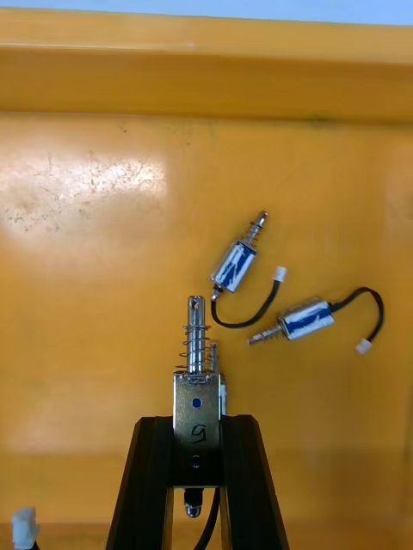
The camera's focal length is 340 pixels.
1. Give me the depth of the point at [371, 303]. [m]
0.218 meters
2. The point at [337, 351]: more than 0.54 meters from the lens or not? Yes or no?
no
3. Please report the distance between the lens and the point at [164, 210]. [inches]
8.2 inches
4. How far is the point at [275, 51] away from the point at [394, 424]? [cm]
23.9 centimeters
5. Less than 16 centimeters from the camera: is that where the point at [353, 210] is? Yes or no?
no
